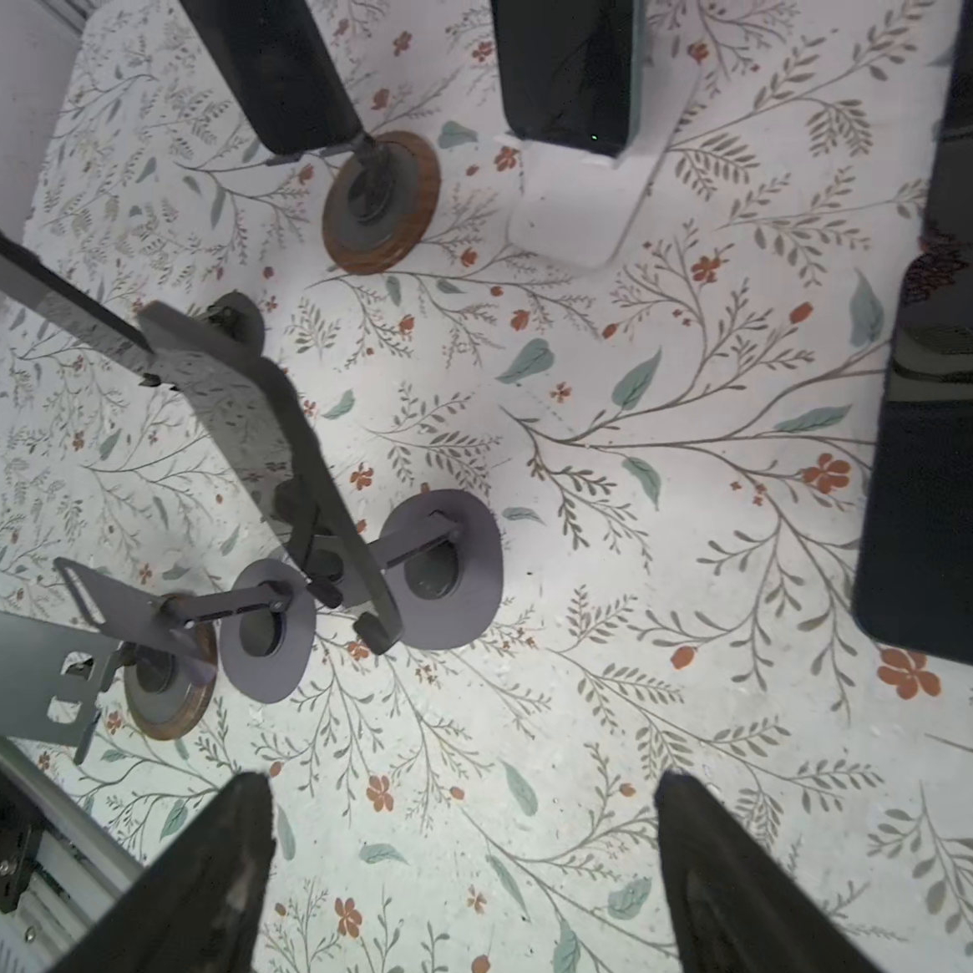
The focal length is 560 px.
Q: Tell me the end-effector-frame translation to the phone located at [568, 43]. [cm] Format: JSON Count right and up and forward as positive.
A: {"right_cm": 4.6, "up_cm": 13.6, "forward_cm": 22.2}
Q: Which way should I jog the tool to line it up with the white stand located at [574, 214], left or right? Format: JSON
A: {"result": "right"}
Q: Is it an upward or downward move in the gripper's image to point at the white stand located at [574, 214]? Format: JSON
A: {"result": "up"}
